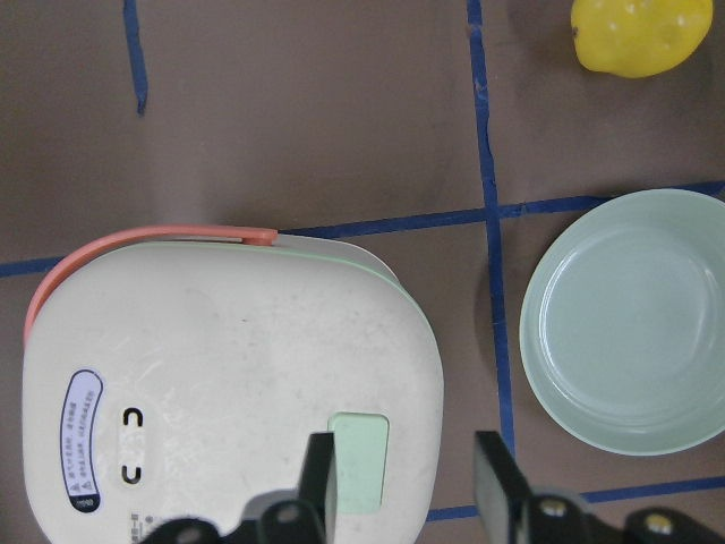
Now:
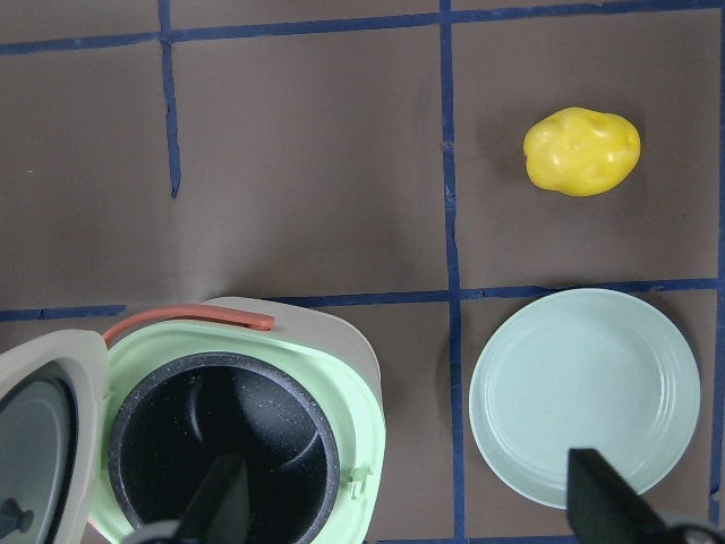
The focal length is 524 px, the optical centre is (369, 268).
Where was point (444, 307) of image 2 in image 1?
[480, 229]
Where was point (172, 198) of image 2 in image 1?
[139, 115]
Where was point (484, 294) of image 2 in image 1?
[527, 209]
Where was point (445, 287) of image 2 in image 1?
[481, 204]
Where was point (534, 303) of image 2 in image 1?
[589, 213]
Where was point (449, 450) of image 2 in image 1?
[494, 399]
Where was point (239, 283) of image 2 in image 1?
[229, 217]
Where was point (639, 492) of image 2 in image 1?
[719, 429]
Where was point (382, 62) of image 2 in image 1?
out of view
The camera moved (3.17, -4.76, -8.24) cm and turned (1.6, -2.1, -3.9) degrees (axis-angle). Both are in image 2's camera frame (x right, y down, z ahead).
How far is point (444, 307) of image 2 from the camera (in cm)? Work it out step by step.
Match in image 1: (480, 229)
Lens distortion: small
Without the rotation = (480, 229) rotated by (-1.6, 2.1, 3.9) degrees = (502, 252)
Disparity in x = 502 − 444 = 58 px
Pixels from centre = 502 − 369 = 133 px
Depth = (focal length × move right − pixels from centre × move ahead) ÷ disparity = (524 × 3.17 − 133 × (-8.24)) ÷ 58 = (1661.08 − (-1095.92)) ÷ 58 = 2757 ÷ 58 = 47.5 cm
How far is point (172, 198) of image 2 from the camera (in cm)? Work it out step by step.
Match in image 1: (139, 115)
Lens distortion: small
Without the rotation = (139, 115) rotated by (-1.6, 2.1, 3.9) degrees = (173, 119)
Disparity in y = 119 − 198 = -79 px
Pixels from centre = 119 − 268 = -149 px
Depth = (focal length × move down − pixels from centre × move ahead) ÷ disparity = (524 × (-4.76) − (-149) × (-8.24)) ÷ (-79) = (-2494.24 − 1227.76) ÷ (-79) = -3722 ÷ (-79) = 47.1 cm
